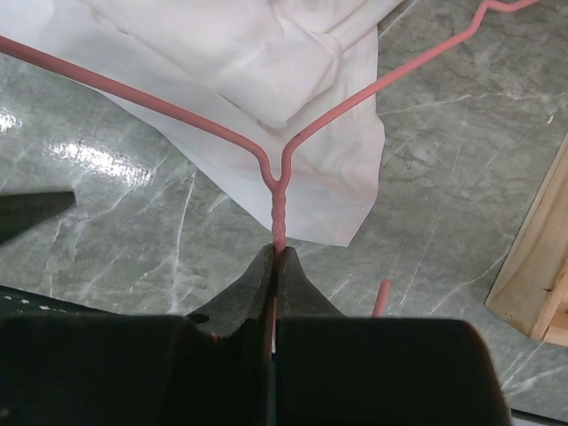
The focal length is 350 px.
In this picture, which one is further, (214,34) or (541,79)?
(541,79)

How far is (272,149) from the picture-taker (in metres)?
0.24

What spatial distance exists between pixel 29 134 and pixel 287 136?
17.3cm

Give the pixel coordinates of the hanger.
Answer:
(278,213)

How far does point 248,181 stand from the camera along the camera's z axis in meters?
0.26

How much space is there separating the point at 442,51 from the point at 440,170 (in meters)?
0.09

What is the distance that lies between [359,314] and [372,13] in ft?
0.79

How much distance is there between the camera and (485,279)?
13.02 inches

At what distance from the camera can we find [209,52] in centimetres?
20.9

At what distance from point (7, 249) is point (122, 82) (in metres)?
0.15

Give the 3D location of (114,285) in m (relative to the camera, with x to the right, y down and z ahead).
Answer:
(-0.136, 0.057, 0.266)

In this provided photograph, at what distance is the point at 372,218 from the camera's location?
0.954 feet

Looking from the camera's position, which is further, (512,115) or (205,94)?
(512,115)

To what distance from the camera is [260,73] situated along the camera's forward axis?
215 millimetres

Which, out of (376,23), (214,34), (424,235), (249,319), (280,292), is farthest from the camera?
(424,235)

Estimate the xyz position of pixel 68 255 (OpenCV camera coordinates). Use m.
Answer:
(-0.164, 0.032, 0.254)

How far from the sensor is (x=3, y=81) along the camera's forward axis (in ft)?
0.71

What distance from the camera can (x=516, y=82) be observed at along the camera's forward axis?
28.0 cm
